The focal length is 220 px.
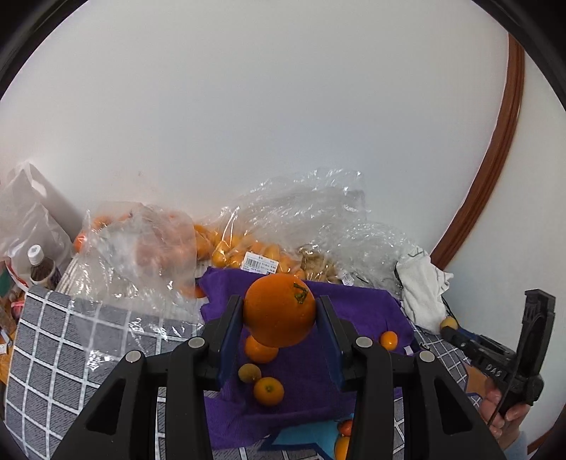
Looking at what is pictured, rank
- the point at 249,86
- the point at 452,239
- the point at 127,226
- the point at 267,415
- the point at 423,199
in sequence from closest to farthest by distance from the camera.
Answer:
the point at 267,415, the point at 127,226, the point at 249,86, the point at 423,199, the point at 452,239

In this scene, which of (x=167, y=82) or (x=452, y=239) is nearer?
(x=167, y=82)

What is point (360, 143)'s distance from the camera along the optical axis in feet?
1.213

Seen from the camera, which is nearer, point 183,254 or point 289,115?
point 183,254

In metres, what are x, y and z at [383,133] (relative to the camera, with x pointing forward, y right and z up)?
(0.362, 0.207, 0.224)

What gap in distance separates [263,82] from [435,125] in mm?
404

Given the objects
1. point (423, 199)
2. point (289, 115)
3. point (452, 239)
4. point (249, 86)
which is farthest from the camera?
point (452, 239)

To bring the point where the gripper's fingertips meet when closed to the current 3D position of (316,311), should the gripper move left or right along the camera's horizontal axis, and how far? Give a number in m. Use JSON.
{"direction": "right", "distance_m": 0.020}

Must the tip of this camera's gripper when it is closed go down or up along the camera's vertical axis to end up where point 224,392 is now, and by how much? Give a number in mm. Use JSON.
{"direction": "down", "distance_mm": 101}

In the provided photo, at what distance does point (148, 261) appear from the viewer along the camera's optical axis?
240mm

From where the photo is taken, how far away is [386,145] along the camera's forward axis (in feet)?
1.245

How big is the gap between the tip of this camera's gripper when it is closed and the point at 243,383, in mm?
141

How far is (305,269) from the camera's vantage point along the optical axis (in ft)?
1.330

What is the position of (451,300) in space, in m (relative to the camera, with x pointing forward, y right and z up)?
(0.566, 0.590, -0.190)

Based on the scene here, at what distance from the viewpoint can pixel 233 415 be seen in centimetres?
14.4

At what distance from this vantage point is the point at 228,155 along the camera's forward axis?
0.338m

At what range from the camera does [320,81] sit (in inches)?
11.22

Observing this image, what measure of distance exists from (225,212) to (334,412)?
1.101ft

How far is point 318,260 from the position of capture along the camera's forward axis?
1.365 ft

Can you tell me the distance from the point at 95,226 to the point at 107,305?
10.8 cm

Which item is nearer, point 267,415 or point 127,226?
point 267,415

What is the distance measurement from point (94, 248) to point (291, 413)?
294 mm

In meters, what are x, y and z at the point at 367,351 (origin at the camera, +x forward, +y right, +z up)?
(0.071, 0.033, -0.040)

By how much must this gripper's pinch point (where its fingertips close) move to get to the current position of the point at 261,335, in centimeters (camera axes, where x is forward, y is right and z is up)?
(-2.2, -1.0, -1.3)

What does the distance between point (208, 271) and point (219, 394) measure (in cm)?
20.0

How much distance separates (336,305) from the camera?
36.7 centimetres

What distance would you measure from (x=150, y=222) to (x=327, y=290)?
0.980 feet
